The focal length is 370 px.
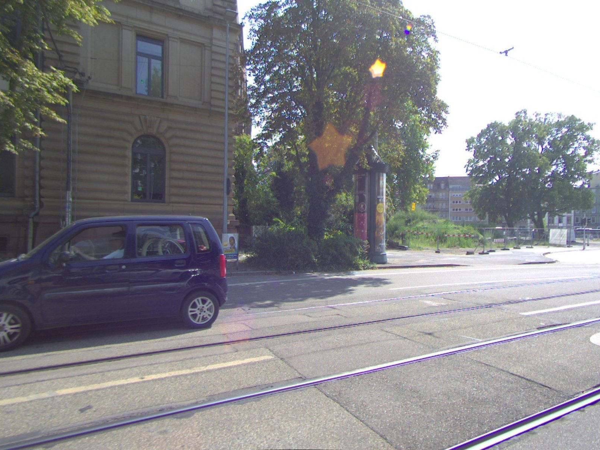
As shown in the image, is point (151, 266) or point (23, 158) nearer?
point (151, 266)

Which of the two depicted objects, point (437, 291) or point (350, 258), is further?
point (350, 258)

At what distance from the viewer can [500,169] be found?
5794 cm

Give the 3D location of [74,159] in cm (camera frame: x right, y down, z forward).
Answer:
(-950, -266, 1559)

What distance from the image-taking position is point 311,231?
15.0 metres

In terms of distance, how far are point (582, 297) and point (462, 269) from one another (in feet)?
17.5

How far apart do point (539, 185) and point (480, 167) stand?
9.43 metres

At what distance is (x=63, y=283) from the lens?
4.68 metres

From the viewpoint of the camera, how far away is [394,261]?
52.7 feet

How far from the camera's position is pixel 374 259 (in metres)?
16.6

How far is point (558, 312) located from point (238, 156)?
18.9 m

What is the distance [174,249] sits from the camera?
5.46 metres

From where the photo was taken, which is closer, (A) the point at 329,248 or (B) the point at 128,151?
(A) the point at 329,248

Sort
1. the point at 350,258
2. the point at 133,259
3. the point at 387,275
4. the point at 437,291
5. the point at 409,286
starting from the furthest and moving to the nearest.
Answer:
the point at 350,258 > the point at 387,275 > the point at 409,286 > the point at 437,291 > the point at 133,259

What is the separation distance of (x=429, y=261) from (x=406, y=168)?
21.0m

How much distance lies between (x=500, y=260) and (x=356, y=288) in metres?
13.0

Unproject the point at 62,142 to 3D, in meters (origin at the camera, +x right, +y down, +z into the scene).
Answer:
(-9.89, -3.30, 15.40)

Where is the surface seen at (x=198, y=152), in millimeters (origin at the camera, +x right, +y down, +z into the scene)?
(-5015, -3434, 18229)

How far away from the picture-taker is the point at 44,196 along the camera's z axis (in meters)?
15.2

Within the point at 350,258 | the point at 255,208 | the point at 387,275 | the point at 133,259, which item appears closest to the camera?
the point at 133,259

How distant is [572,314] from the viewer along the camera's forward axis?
21.1 ft

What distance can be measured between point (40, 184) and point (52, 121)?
8.37 feet

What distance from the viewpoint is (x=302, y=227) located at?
626 inches
